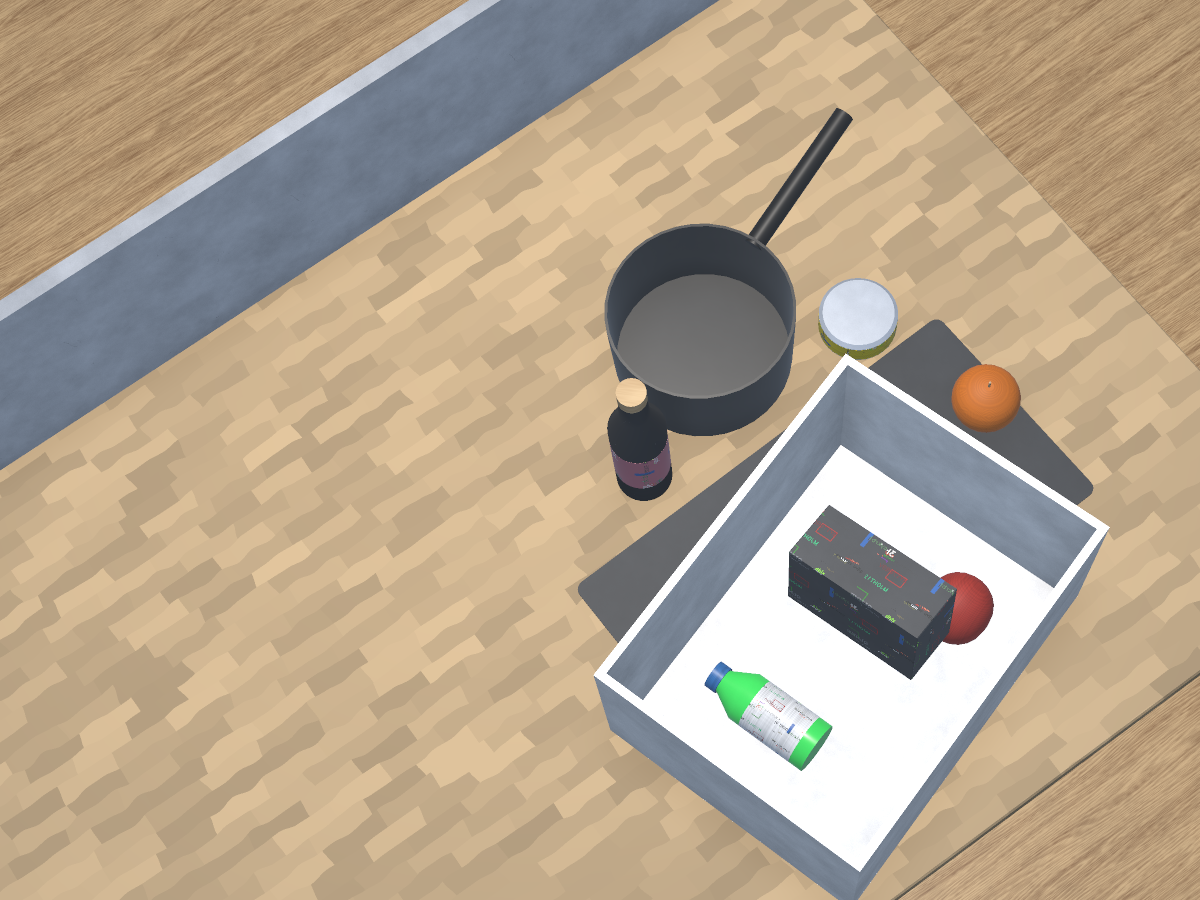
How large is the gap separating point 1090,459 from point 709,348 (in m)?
0.422

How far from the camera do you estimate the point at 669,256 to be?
2.266 m

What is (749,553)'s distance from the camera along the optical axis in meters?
2.166

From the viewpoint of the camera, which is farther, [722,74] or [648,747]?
[722,74]

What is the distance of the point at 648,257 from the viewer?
2244 millimetres

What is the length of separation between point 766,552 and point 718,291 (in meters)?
0.306

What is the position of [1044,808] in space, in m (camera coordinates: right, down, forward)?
(0.595, 0.480, 2.807)

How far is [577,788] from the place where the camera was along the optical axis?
6.981 feet

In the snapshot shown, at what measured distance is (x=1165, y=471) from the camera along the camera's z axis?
2.200 m

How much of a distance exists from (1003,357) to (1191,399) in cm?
20.1

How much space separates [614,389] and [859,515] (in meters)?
0.300

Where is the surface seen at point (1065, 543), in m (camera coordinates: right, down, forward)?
(0.452, 0.091, 2.036)

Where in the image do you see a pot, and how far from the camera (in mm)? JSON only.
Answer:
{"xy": [712, 312], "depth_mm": 2300}

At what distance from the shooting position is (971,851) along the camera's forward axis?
279.4 cm

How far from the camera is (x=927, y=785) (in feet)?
6.354

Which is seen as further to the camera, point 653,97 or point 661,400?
point 653,97

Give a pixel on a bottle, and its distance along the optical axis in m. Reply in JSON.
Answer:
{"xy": [639, 443], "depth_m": 2.090}

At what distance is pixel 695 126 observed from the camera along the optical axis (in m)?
2.388
